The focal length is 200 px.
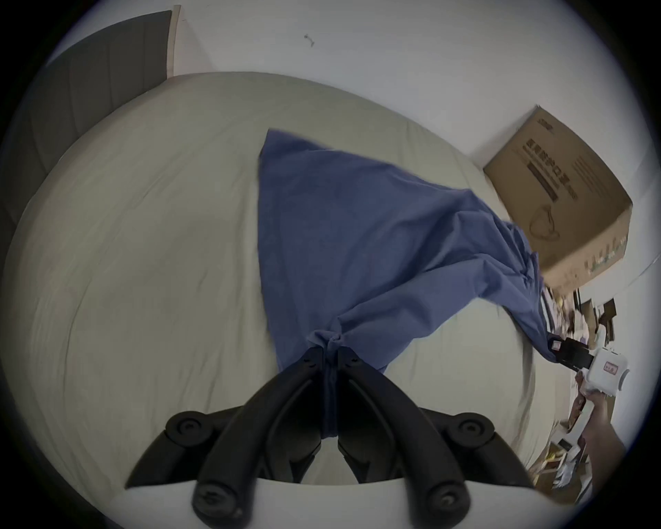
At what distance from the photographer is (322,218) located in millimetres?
178

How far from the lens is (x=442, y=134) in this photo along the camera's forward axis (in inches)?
24.43

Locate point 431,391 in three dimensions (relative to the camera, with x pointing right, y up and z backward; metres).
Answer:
(0.090, -0.112, -0.135)

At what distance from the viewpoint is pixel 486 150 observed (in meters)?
0.616

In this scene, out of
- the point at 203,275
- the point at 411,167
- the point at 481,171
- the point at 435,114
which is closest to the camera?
the point at 203,275

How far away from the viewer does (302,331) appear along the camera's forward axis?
0.445 ft

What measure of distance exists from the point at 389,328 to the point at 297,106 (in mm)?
401

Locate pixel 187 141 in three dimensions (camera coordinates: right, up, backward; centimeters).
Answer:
(-18.4, 16.0, -17.2)

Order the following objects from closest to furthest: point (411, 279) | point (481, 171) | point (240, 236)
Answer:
point (240, 236)
point (411, 279)
point (481, 171)

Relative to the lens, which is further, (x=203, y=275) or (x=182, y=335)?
(x=203, y=275)

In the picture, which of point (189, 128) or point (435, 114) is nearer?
point (189, 128)

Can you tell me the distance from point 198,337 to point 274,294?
63mm

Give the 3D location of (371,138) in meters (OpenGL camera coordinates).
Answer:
(0.074, 0.235, -0.309)

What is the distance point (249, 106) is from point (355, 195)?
10.85 inches

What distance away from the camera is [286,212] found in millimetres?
171

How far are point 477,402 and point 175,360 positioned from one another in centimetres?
28.6

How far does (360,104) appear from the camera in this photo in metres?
0.433

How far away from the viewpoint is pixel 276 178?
0.596 feet

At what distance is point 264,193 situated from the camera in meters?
0.172

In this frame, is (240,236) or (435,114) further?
(435,114)

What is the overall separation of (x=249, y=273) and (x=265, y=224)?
0.048 meters

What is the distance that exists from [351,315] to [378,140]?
32.9 centimetres

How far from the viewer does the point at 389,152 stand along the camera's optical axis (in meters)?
0.302
